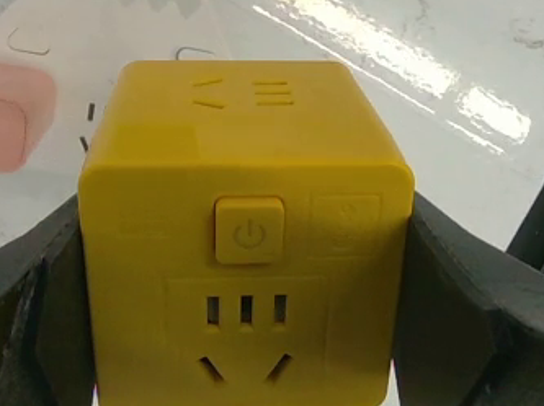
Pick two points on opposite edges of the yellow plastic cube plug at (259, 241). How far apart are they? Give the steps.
Real size ~ 5.6 cm
Opposite edges: (85, 241), (402, 241)
Apparent size = 402 - 85 = 317 px
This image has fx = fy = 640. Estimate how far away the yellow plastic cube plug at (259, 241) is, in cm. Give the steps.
Distance from the camera = focal length * real size / apparent size = 640 * 5.6 / 317 = 11.3 cm
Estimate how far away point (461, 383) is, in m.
0.09
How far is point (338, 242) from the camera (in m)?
0.11
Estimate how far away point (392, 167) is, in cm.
11.1
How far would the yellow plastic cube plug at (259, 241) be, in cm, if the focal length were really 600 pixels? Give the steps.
Distance from the camera = focal length * real size / apparent size = 600 * 5.6 / 317 = 10.6 cm
